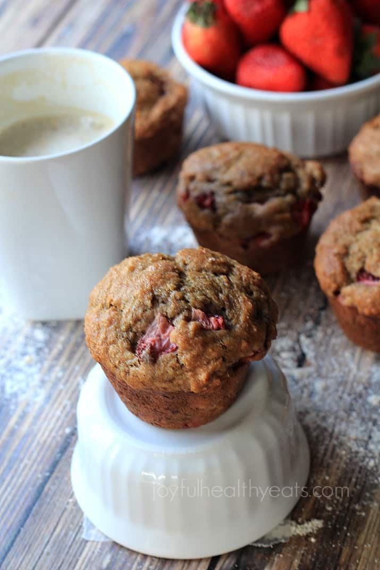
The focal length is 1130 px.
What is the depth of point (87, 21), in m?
0.745
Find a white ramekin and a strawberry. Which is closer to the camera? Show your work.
White ramekin: at (189, 469), depth ~ 44.8 cm
Strawberry: at (270, 69), depth ~ 59.4 cm
Compare the depths: 44.8 < 59.4
Closer to the camera: white ramekin
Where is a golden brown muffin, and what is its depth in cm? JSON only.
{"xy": [179, 333], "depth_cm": 42.5}
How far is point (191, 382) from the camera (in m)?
0.422
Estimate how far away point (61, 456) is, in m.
0.501
